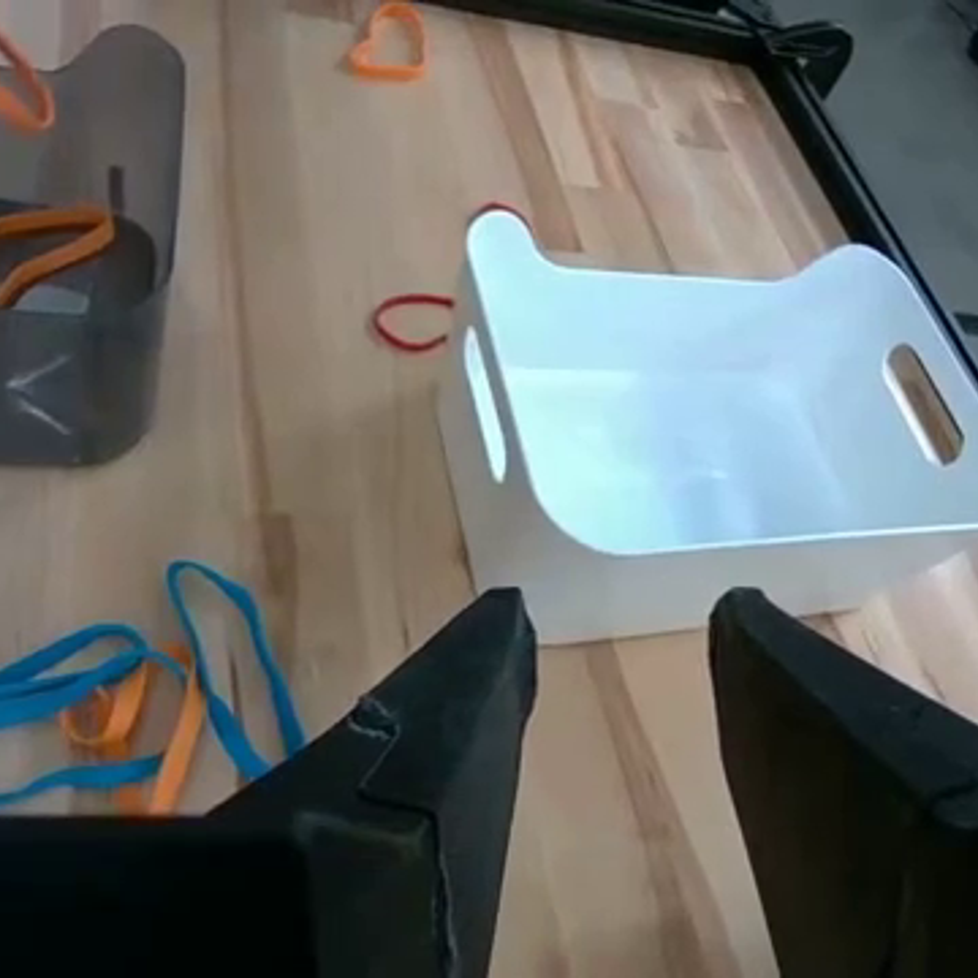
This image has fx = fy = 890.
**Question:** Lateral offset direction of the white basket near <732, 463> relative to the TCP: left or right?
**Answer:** right

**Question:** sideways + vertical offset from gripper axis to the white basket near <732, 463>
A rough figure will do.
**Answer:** 7 cm to the right, 7 cm down

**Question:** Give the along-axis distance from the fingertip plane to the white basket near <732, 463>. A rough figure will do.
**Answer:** approximately 27 cm

